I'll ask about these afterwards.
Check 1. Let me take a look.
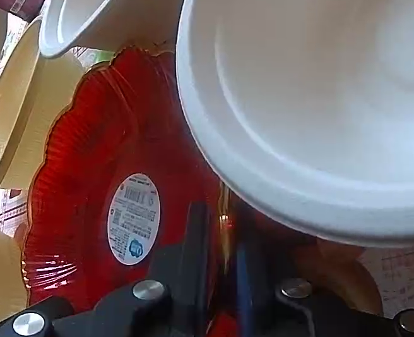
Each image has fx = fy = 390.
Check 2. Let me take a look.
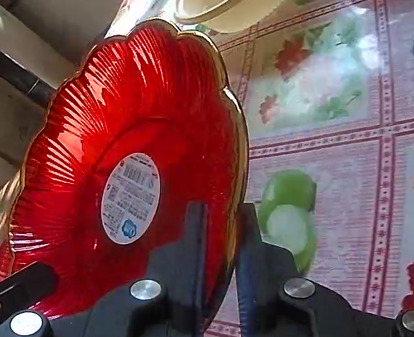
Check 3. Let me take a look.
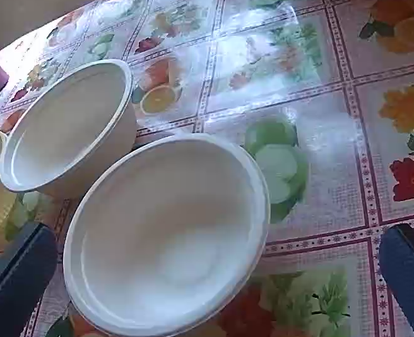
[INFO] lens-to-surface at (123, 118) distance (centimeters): 29.9
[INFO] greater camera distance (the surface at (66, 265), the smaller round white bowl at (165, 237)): smaller round white bowl at (165, 237)
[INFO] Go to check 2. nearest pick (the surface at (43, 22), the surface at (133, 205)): surface at (133, 205)
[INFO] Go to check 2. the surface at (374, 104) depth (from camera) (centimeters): 22.2
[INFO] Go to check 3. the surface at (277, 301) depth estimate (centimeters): 20.8
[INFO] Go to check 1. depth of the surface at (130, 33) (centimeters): 16.7
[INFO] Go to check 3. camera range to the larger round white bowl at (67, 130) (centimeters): 37.8
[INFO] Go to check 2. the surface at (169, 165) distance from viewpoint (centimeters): 16.7
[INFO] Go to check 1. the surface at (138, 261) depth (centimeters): 17.4
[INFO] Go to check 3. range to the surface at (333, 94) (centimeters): 27.7
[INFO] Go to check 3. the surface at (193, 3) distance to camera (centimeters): 47.5
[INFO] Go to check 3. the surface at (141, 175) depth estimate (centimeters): 26.3
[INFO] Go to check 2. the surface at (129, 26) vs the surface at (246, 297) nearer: surface at (246, 297)
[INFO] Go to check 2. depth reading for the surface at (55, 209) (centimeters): 20.8
